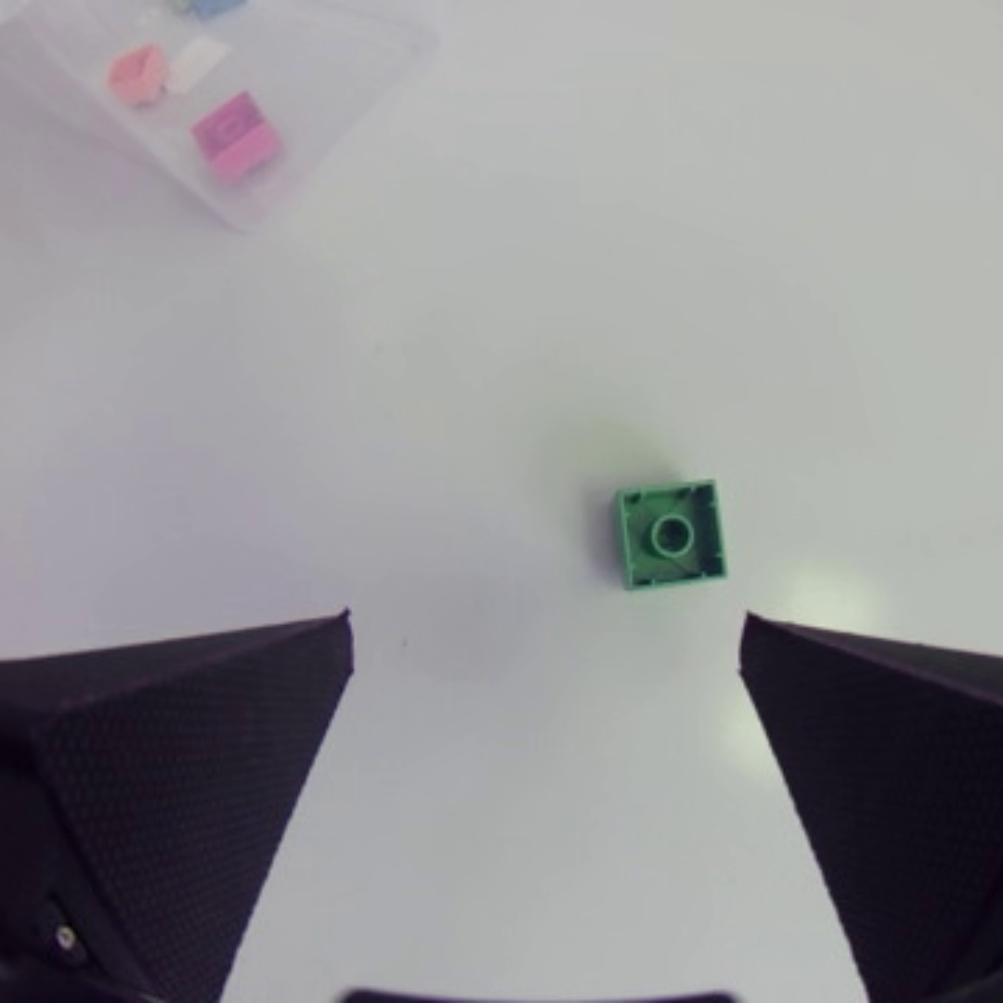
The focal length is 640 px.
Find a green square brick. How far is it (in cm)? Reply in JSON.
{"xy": [670, 514], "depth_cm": 20.6}
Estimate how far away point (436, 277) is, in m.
0.233
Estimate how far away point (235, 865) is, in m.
0.062
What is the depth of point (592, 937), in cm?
18.9
